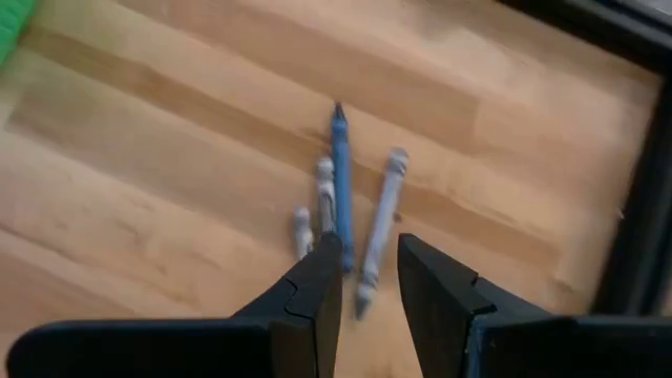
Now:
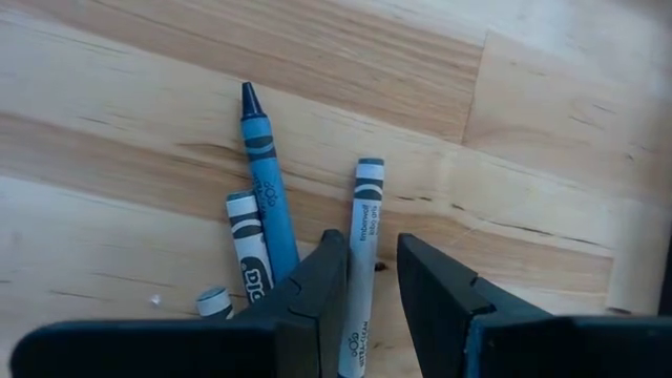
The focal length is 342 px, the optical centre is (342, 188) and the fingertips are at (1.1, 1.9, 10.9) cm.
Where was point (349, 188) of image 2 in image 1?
[386, 167]
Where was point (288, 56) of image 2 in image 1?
[362, 90]
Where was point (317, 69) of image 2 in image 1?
[377, 99]
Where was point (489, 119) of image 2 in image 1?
[481, 140]
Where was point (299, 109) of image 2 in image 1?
[364, 119]
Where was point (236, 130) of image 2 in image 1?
[328, 126]
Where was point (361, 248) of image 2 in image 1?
[388, 201]
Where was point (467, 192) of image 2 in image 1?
[460, 183]
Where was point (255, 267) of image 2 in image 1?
[327, 199]
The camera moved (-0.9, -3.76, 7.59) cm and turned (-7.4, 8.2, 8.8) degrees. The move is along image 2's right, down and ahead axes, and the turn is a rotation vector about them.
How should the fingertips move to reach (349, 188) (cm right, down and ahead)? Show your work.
Match in image 1: (386, 167)
Lens distortion: small
Without the rotation = (386, 167) rotated by (7.4, -8.2, -8.8) degrees = (330, 120)
Shift in y = 120 − 188 = -68 px
Pixels from centre = 120 − 188 = -68 px
Depth = (focal length × move down − pixels from centre × move ahead) ÷ shift = (342 × (-3.76) − (-68) × 7.59) ÷ (-68) = (-1285.92 − (-516.12)) ÷ (-68) = -769.8 ÷ (-68) = 11.3 cm
Right of the camera = (x − centre x) × depth ÷ focal length = (349 − 342) × 11.3 ÷ 342 = 0.2 cm
Down from the camera = (y − centre y) × depth ÷ focal length = (188 − 188) × 11.3 ÷ 342 = 0.0 cm
Offset = (right, down, depth) − fingertips = (0.2, 0.0, 11.3) − (1.1, 1.9, 10.9) = (-0.9, -1.9, 0.4) cm
Between the fingers? maybe
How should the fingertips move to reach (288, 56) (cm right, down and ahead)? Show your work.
Match in image 1: (362, 90)
Lens distortion: small
Without the rotation = (362, 90) rotated by (7.4, -8.2, -8.8) degrees = (293, 41)
Shift in y = 41 − 56 = -15 px
Pixels from centre = 41 − 188 = -147 px
Depth = (focal length × move down − pixels from centre × move ahead) ÷ shift = (342 × (-3.76) − (-147) × 7.59) ÷ (-15) = (-1285.92 − (-1115.73)) ÷ (-15) = -170.19 ÷ (-15) = 11.3 cm
Right of the camera = (x − centre x) × depth ÷ focal length = (288 − 342) × 11.3 ÷ 342 = -1.8 cm
Down from the camera = (y − centre y) × depth ÷ focal length = (56 − 188) × 11.3 ÷ 342 = -4.4 cm
Offset = (right, down, depth) − fingertips = (-1.8, -4.4, 11.3) − (1.1, 1.9, 10.9) = (-2.9, -6.3, 0.4) cm
Between the fingers? no
